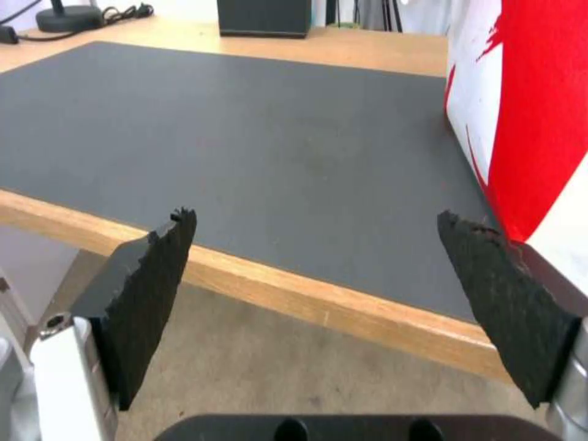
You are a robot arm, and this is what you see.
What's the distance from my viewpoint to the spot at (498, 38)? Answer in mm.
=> 238
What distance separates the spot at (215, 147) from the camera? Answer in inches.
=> 13.5
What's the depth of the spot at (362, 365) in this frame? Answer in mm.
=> 1009
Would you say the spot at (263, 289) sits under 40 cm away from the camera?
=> yep
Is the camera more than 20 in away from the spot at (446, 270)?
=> nope
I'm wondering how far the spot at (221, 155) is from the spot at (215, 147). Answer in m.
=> 0.017
